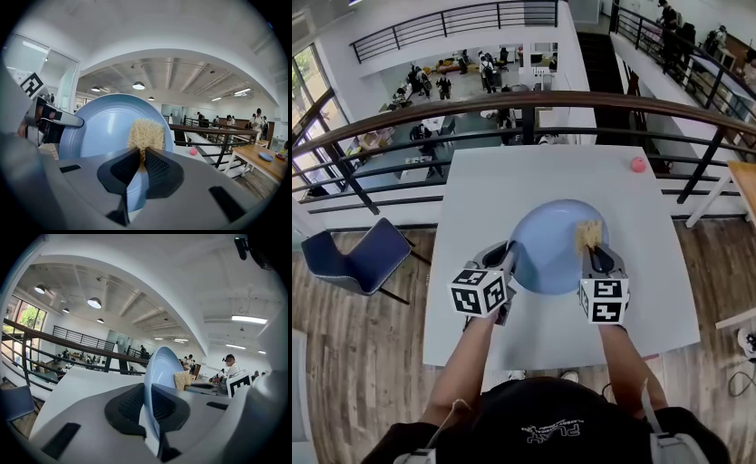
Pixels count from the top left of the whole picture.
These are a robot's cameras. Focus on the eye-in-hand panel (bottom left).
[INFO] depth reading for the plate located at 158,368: 0.16 meters
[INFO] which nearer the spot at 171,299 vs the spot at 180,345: the spot at 171,299
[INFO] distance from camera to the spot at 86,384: 0.41 meters
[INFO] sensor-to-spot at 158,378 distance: 0.15 meters
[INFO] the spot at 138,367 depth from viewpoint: 4.45 meters
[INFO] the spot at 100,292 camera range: 2.83 meters
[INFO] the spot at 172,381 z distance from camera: 0.19 meters
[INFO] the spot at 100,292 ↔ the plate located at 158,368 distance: 4.98 meters
